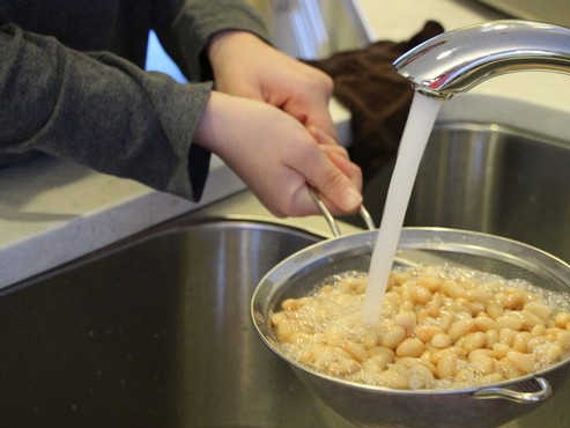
Can you tell how far the colander handle located at [517, 395] is from the camera?
A) 76.9 cm
B) 129.0 cm
C) 45.8 cm
D) 27.3 cm

A

If I'm looking through this camera, how far away is the pile of white beans?
A) 85.4 cm
B) 187.4 cm

A

How far apart, point to point, are pixel [467, 353] and the metal colander located at [429, 405]?
A) 6.1 cm
B) 1.9 cm
C) 3.4 cm

A

How much farther away does the brown cloth located at [375, 96] sit than the metal colander located at [429, 405]?
A) 29.4 cm
B) 43.9 cm
C) 97.9 cm
D) 65.5 cm

B

Please compute the straight-line distance between the pile of white beans located at [428, 330] and the brown cloth located at [375, 96].
A) 22.7 cm
B) 7.0 cm
C) 12.6 cm
D) 40.8 cm

D

Please compare pixel [169, 113] and pixel [467, 353] and say which is nearer to the camera.
A) pixel [169, 113]
B) pixel [467, 353]

B

Can you tell how far pixel [106, 286] is from the camera?
A) 431.4 cm
B) 102.8 cm
C) 883.4 cm
D) 210.6 cm

B

Distance of pixel [172, 275] from the lens?
A) 106.8 cm
B) 312.0 cm
C) 533.1 cm
D) 182.5 cm

A

